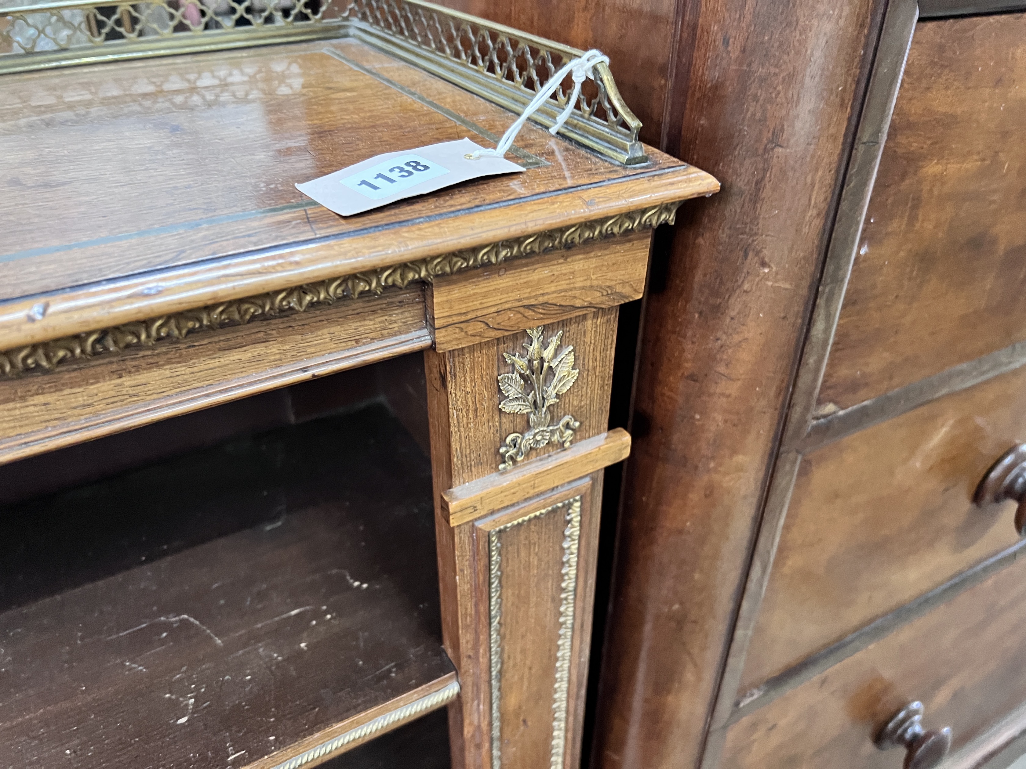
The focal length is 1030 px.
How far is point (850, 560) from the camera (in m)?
0.602
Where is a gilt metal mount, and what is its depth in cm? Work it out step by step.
Location: (536, 395)
Edges: (521, 459), (543, 328)
Size in the image = √((543 − 521)² + (459 − 328)²) = 133 px
Actual size ≈ 6.0 cm
Distance from the camera = focal length × actual size / size in the image = 1030 × 6.0 / 133 = 46.5 cm
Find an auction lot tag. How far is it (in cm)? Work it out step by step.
Location: (402, 175)
Edges: (304, 194), (515, 163)
Size in the image = √((515 − 304)² + (194 − 163)²) = 213 px
Actual size ≈ 8.5 cm
Distance from the camera = focal length × actual size / size in the image = 1030 × 8.5 / 213 = 41.1 cm
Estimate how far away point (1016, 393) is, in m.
0.605
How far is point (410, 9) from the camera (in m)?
0.582
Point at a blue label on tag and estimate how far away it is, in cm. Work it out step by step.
Location: (393, 176)
Edges: (346, 185), (447, 168)
Size in the image = √((447 − 346)² + (185 − 168)²) = 102 px
Actual size ≈ 4.1 cm
Distance from the camera = focal length × actual size / size in the image = 1030 × 4.1 / 102 = 41.4 cm
